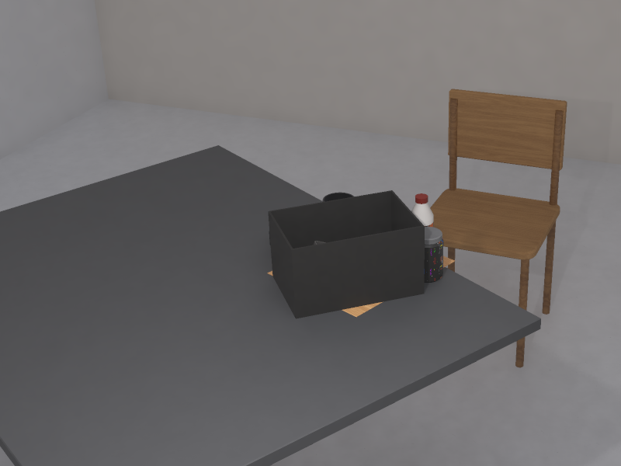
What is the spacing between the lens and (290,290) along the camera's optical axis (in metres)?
2.236

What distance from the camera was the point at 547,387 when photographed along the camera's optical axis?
350.0 cm

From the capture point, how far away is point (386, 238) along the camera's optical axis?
7.261 ft

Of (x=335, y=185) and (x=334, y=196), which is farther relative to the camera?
(x=335, y=185)

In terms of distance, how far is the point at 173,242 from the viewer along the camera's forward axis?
8.487 ft

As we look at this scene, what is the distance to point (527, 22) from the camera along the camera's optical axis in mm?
5014

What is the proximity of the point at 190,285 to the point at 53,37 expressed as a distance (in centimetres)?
381.6

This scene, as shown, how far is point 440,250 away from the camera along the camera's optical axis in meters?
2.317

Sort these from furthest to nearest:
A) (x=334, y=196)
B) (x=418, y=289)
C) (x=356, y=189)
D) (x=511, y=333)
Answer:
(x=356, y=189) → (x=334, y=196) → (x=418, y=289) → (x=511, y=333)

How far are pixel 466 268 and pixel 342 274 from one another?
212.1 centimetres

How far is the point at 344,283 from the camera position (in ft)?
7.324

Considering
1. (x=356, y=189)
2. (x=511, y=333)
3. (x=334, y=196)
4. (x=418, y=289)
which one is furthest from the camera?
(x=356, y=189)

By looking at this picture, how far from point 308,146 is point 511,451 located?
2.660 meters

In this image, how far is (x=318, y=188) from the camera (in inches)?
198.36

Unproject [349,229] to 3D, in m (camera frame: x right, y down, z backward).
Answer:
(0.092, -0.008, -2.408)

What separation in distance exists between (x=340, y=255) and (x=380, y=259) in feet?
0.314

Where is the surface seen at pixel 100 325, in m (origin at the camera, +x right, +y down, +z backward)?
(-0.460, 0.203, -2.249)

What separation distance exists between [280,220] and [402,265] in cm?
30.1

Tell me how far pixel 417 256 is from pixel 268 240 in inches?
18.36

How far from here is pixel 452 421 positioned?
3.363 m

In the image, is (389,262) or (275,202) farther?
(275,202)

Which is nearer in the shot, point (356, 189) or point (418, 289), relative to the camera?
point (418, 289)

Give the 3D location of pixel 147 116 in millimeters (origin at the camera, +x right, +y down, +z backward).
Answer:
(-958, -684, -6049)
